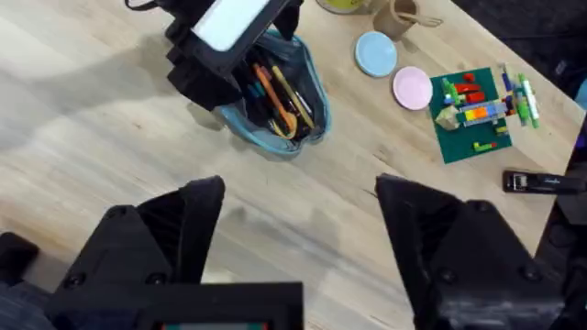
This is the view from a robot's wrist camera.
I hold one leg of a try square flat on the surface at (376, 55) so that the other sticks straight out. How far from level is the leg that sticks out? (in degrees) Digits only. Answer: 86
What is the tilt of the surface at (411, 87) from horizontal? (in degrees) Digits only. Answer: 3
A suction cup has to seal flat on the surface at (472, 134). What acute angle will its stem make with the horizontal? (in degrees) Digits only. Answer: 89
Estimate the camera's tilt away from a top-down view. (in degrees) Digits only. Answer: 16
